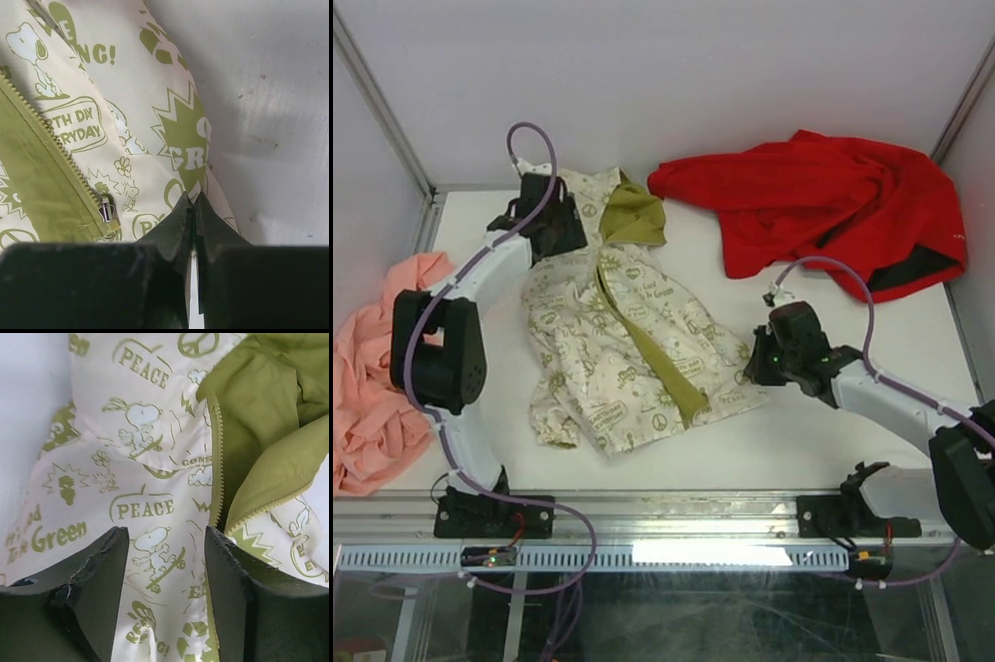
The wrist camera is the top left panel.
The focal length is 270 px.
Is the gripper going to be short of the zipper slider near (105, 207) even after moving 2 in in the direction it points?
nope
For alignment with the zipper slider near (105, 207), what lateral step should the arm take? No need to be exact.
left by 0.07 m
